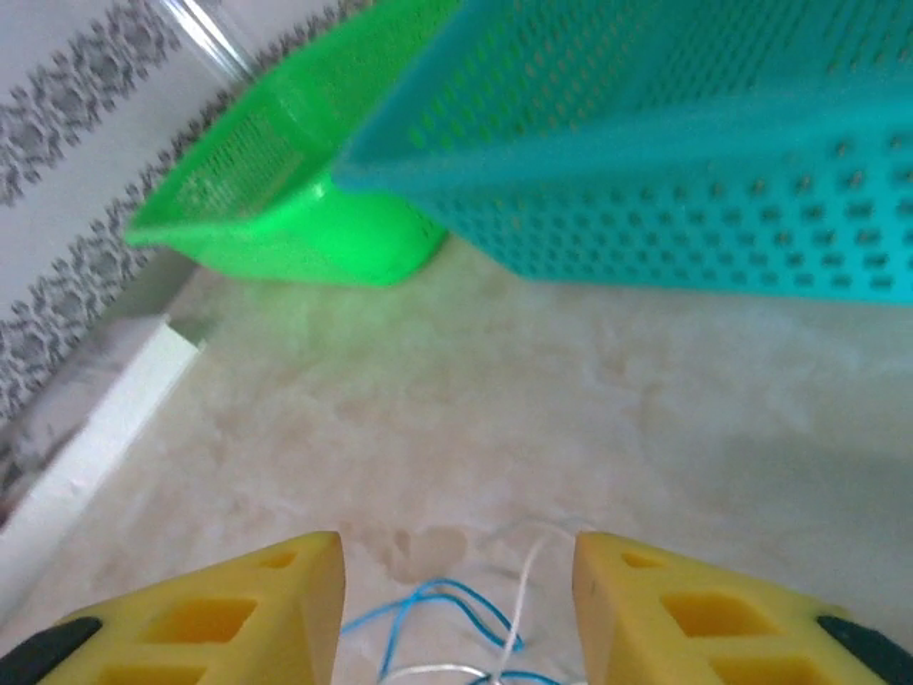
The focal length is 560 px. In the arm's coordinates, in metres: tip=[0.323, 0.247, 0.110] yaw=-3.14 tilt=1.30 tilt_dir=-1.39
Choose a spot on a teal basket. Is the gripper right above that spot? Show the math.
Teal basket: pixel (674, 143)
Where the gripper would land: below the image
Offset right in the image ≈ 0.060 m
Offset up in the image ≈ 0.083 m
Image right, in the arm's axes = (cos(yaw), sin(yaw)) = (cos(-3.14), sin(-3.14)) = (-1.000, -0.002)
Image up, in the arm's axes = (-sin(yaw), cos(yaw)) = (0.002, -1.000)
Move = offset right × image right + offset up × image up = 0.060 × (-1.000, -0.002) + 0.083 × (0.002, -1.000) = (-0.060, -0.083) m
New position = tip + move = (0.323, 0.247) + (-0.060, -0.083) = (0.263, 0.164) m
Length of the move = √((-0.060)² + (-0.083)²) = 0.102 m
Lined up (within 0.02 m)? 0.102 ≥ 0.02, so no
